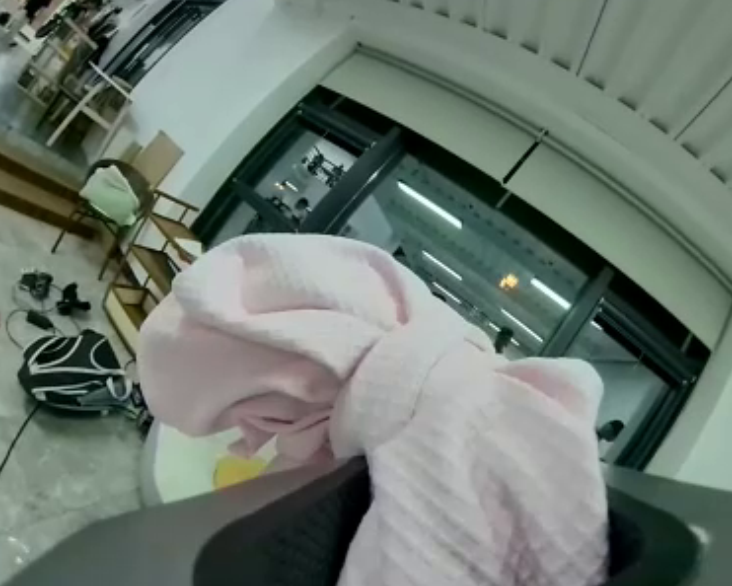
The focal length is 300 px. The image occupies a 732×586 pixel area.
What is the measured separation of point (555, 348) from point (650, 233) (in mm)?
977

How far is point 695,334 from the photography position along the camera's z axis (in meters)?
1.049

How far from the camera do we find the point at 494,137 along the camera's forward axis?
168.5cm

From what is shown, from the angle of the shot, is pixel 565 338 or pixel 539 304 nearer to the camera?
pixel 565 338

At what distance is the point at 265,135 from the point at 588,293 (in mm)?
2557

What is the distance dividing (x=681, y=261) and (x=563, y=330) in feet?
3.113

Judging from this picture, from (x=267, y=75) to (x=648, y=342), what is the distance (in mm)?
3243

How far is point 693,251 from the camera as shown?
1.120 metres

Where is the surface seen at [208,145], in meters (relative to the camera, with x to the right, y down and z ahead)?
(-1.193, -1.063, 2.104)

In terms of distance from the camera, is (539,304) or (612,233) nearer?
(612,233)

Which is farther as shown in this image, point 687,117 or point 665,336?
point 665,336

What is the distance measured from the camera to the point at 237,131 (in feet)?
6.878

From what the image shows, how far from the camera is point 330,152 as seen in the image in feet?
7.956

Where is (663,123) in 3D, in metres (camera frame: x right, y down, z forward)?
(1.592, -1.062, 1.031)

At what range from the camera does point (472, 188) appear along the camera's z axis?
1950mm

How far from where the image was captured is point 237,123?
2063 millimetres

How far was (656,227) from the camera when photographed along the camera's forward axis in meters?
1.253

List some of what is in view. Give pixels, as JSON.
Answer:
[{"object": "cloth", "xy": [464, 506]}]
